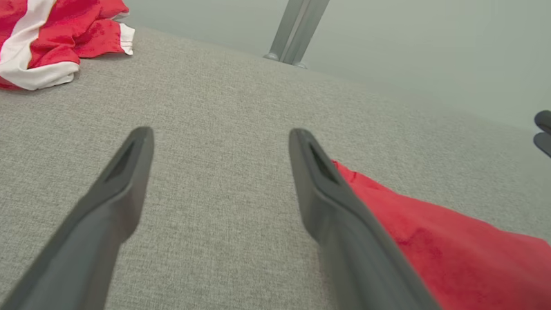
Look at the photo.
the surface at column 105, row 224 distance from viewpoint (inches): 2.7
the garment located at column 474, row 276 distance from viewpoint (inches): 9.2
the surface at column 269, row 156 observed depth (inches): 11.9
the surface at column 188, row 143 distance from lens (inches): 10.9
